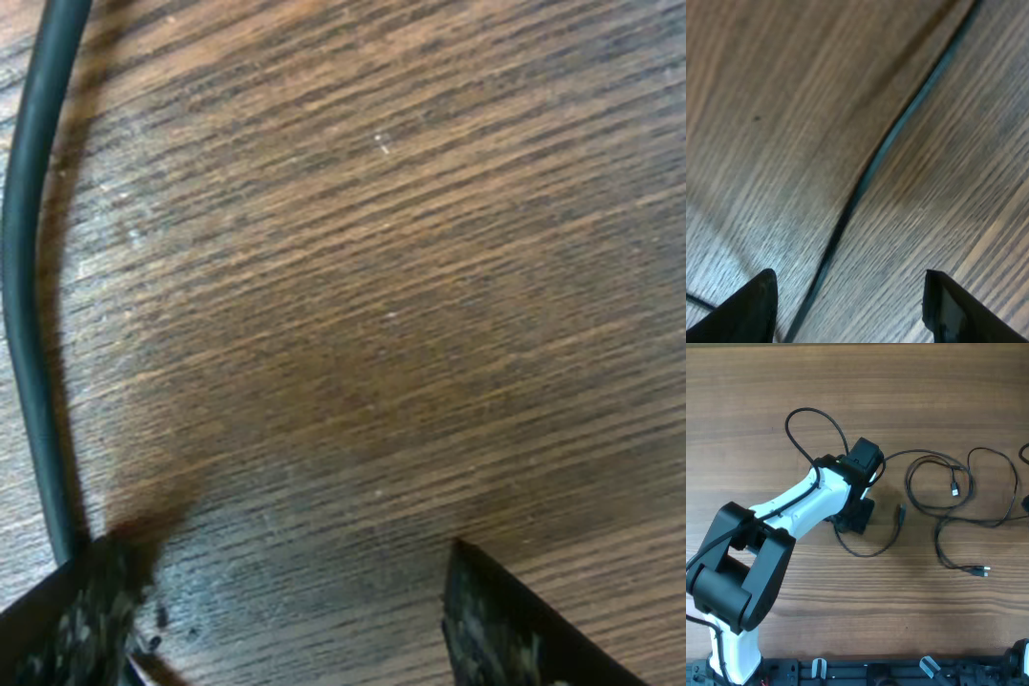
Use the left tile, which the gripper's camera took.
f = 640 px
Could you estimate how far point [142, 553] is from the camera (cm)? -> The camera is 9.4 cm from point [142, 553].
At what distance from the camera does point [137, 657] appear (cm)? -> The depth is 10.1 cm.
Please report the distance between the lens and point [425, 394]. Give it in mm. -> It's 87 mm away.
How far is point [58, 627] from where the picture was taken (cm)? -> 6.6 cm.
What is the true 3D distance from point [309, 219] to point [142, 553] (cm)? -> It's about 5.6 cm.
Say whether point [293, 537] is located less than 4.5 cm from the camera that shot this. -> no
